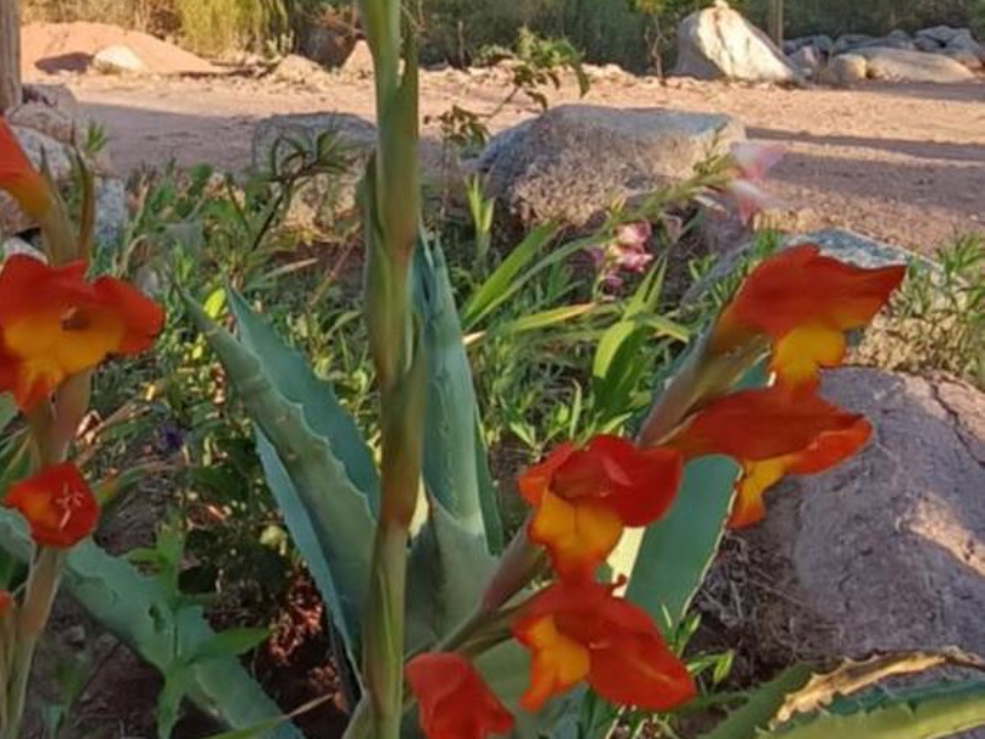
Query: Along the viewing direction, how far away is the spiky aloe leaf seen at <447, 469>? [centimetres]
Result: About 165.3 cm from the camera.
